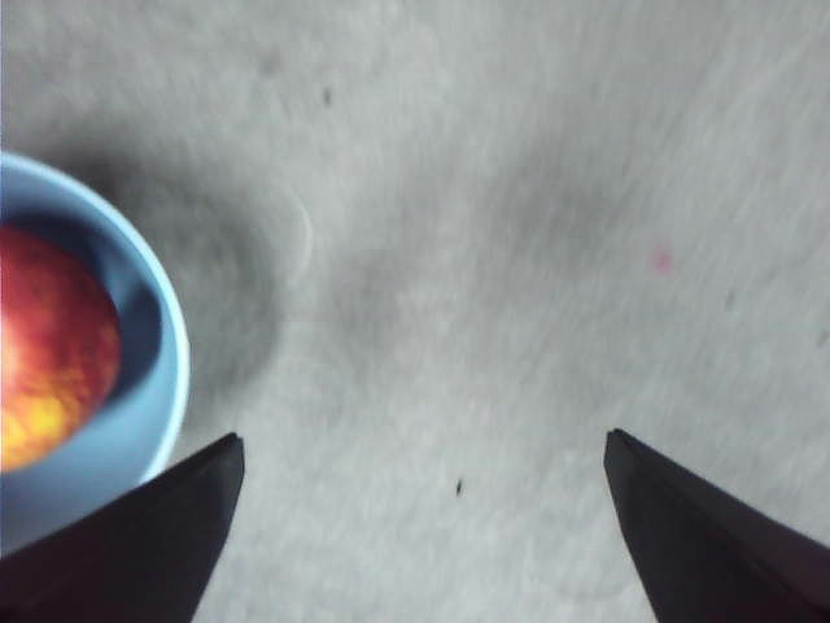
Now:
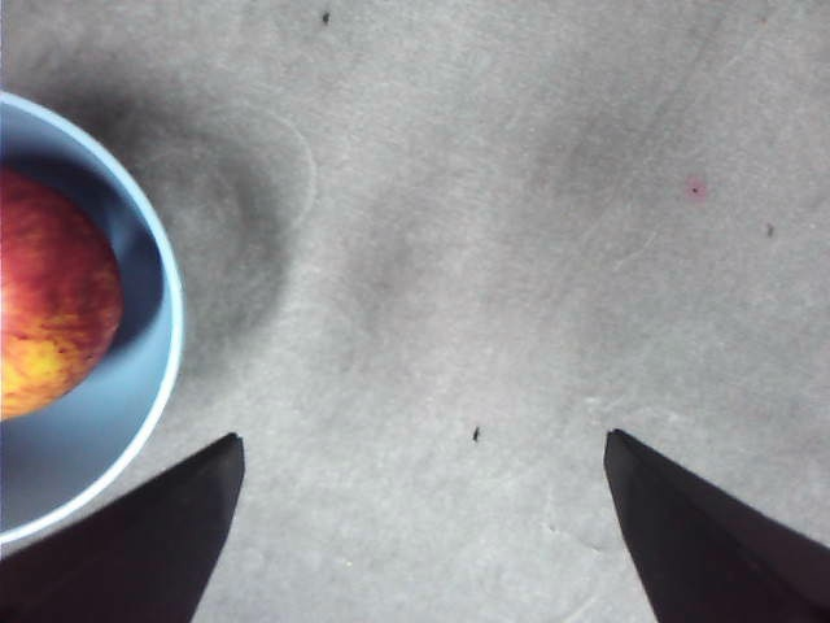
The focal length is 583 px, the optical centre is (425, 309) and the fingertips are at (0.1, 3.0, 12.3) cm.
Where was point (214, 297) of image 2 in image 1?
[208, 351]
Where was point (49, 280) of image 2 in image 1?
[59, 338]
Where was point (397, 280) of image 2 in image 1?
[386, 338]
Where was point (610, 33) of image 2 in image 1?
[585, 121]
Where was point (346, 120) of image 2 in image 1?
[343, 189]
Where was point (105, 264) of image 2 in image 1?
[107, 318]
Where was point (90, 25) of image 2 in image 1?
[100, 92]
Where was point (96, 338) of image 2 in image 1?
[96, 390]
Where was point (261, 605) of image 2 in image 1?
out of view
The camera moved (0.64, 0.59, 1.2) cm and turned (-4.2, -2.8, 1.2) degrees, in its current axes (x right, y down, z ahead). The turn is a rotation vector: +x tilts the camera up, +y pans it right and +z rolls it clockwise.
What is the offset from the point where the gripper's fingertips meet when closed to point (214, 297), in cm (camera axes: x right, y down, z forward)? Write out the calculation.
Match in image 1: (208, 351)
Lens distortion: small
Without the rotation = (208, 351) rotated by (4.2, 2.8, -1.2) degrees = (241, 312)
Parallax in x = 241 - 214 = 27 px
Pixels from centre = 241 - 425 = -184 px
Depth = (focal length × move right - pixels from centre × move ahead) / parallax = (583 × 0.64 - (-184) × 1.2) / 27 = (373.12 - (-220.8)) / 27 = 593.92 / 27 = 22.0 cm
Right of the camera = (x - centre x) × depth / focal length = (214 - 425) × 22.0 / 583 = -8.0 cm
Down from the camera = (y - centre y) × depth / focal length = (297 - 309) × 22.0 / 583 = -0.5 cm
Offset = (right, down, depth) - fingertips = (-8.0, -0.5, 22.0) - (0.1, 3.0, 12.3) = (-8.1, -3.5, 9.7) cm
Between the fingers? no
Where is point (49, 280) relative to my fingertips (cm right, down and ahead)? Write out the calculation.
Match in image 1: (59, 338)
Lens distortion: small
Without the rotation = (59, 338) rotated by (4.2, 2.8, -1.2) degrees = (98, 302)
Parallax in x = 98 - 49 = 49 px
Pixels from centre = 98 - 425 = -327 px
Depth = (focal length × move right - pixels from centre × move ahead) / parallax = (583 × 0.64 - (-327) × 1.2) / 49 = (373.12 - (-392.4)) / 49 = 765.52 / 49 = 15.6 cm
Right of the camera = (x - centre x) × depth / focal length = (49 - 425) × 15.6 / 583 = -10.1 cm
Down from the camera = (y - centre y) × depth / focal length = (280 - 309) × 15.6 / 583 = -0.8 cm
Offset = (right, down, depth) - fingertips = (-10.1, -0.8, 15.6) - (0.1, 3.0, 12.3) = (-10.2, -3.8, 3.3) cm
Between the fingers? no
